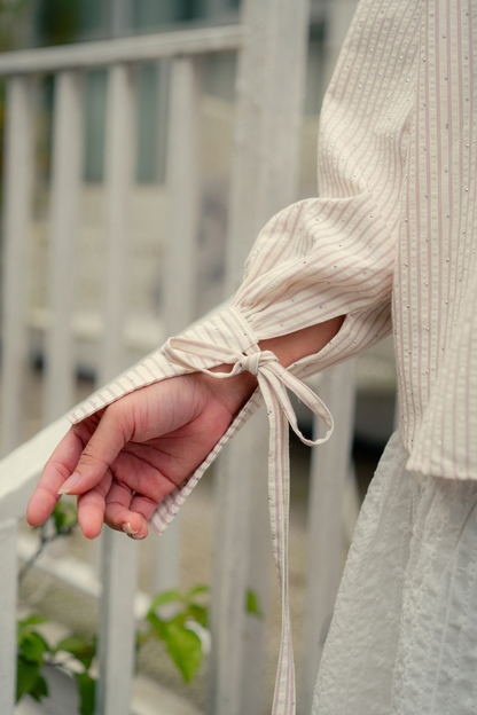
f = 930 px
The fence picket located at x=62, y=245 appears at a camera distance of 44.8 inches.
